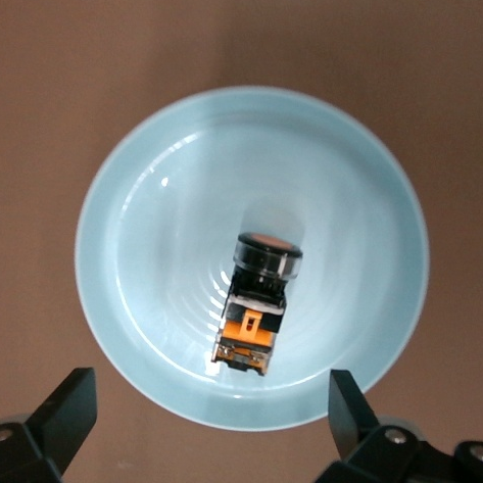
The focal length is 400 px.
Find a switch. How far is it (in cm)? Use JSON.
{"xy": [255, 298], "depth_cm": 19.3}
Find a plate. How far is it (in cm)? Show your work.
Location: (152, 219)
Edges: (76, 259), (428, 259)
Apparent span = 428 − 76 = 352 px
Actual span ≈ 18.5 cm
Depth = focal length × actual span / apparent span = 400 × 18.5 / 352 = 21.0 cm
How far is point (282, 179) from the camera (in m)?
0.213
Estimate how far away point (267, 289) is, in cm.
19.5
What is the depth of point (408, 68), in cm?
20.7
